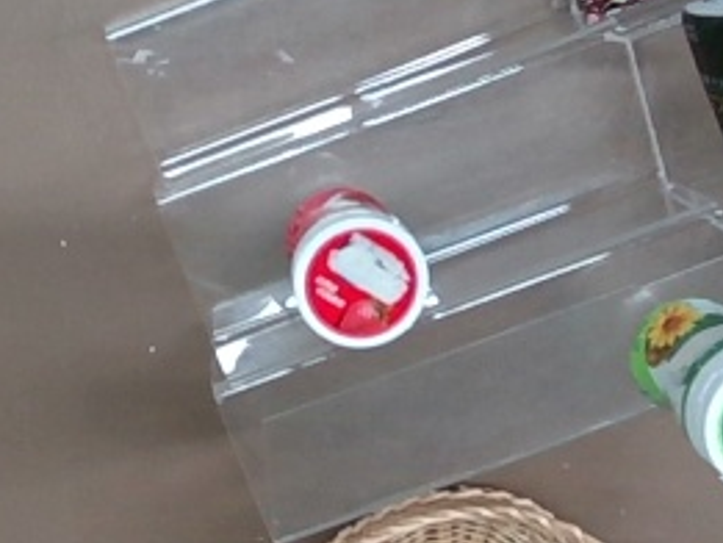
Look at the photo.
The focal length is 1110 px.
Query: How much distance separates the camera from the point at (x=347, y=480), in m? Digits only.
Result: 0.502
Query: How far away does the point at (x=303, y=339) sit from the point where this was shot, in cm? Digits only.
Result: 56.6
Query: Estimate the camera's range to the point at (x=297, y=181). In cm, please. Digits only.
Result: 56.8
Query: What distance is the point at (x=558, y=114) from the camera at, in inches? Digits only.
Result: 22.7
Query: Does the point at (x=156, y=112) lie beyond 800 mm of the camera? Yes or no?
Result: No
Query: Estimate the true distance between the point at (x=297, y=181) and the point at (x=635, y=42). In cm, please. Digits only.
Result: 18.4
